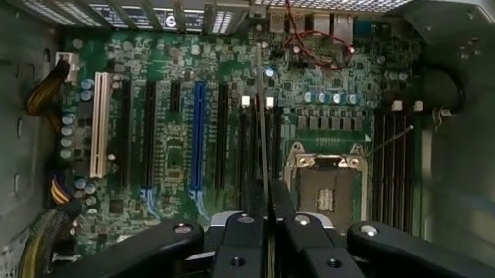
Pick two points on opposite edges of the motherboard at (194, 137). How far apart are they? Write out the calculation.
True size ≈ 27.7 cm
Edge pixels: (59, 143), (375, 131)
Apparent size = √((375 − 59)² + (143 − 131)²) = 316 px
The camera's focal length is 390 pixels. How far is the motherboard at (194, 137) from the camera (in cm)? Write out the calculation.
Distance from the camera = focal length × true size / apparent size = 390 × 27.7 / 316 = 34.2 cm
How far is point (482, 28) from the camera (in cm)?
24.7
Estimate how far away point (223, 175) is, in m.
0.329
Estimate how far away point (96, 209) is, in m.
0.326
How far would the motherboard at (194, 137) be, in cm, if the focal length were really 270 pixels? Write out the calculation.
Distance from the camera = focal length × true size / apparent size = 270 × 27.7 / 316 = 23.7 cm
